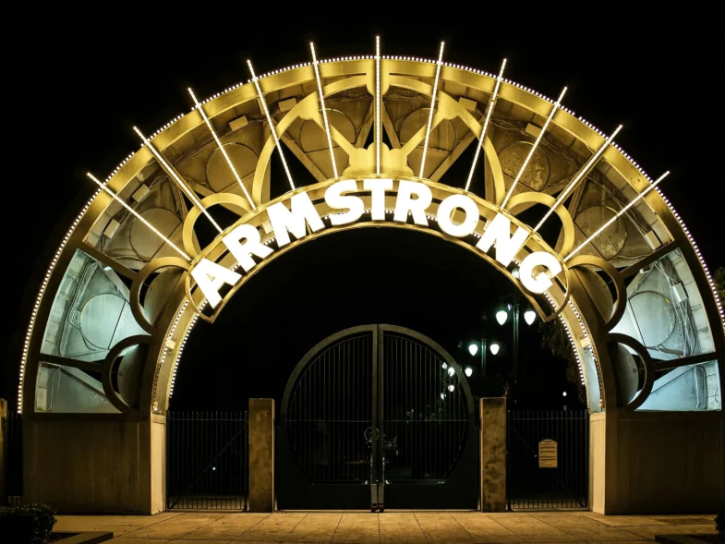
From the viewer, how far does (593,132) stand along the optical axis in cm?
2196

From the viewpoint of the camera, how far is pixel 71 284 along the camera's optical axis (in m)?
22.5

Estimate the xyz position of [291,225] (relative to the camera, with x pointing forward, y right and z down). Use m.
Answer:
(21.90, -1.43, -0.93)

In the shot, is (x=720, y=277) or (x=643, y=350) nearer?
(x=643, y=350)

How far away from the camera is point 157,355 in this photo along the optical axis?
22.2m

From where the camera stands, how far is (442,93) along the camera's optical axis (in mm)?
22148

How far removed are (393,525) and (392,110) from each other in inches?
338

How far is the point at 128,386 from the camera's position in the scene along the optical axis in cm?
2261

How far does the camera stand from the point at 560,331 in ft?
108

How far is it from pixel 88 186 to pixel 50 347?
11.1 ft

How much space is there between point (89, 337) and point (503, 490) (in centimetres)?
930

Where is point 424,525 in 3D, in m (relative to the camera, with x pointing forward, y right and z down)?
(20.34, 1.16, 4.73)

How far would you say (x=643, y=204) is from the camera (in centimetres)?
2252

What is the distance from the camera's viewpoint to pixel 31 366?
21912 millimetres

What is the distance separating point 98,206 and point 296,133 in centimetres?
437

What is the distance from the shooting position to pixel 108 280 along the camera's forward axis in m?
23.0

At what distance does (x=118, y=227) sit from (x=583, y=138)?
9.81m

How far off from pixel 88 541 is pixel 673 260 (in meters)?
12.8

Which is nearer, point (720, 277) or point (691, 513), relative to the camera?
point (691, 513)

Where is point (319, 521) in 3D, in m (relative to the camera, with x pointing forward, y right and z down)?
(21.13, -0.84, 4.84)

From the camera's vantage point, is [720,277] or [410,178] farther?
[720,277]
